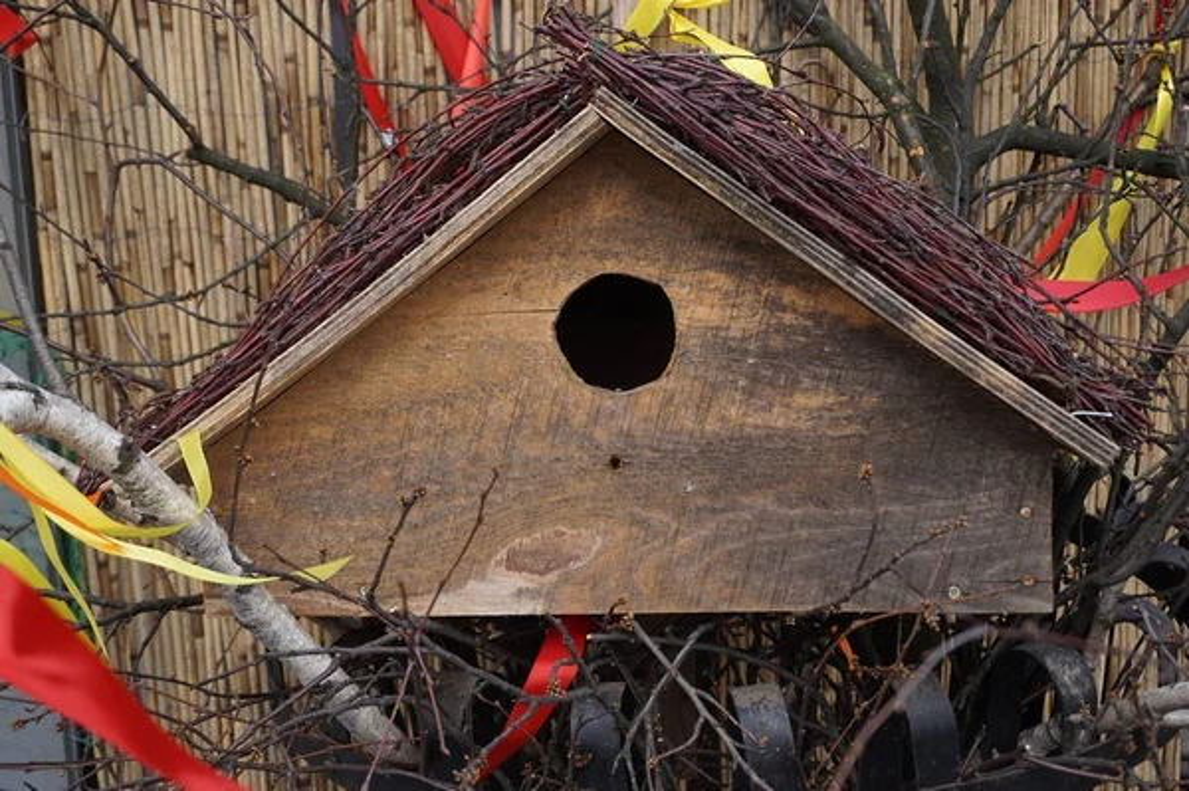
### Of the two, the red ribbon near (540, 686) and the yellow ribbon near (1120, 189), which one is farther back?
The yellow ribbon.

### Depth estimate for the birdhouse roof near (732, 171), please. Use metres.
0.711 metres.

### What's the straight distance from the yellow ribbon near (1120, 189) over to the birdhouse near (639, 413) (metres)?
0.313 metres.

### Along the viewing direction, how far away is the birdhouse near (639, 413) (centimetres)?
74.2 centimetres.

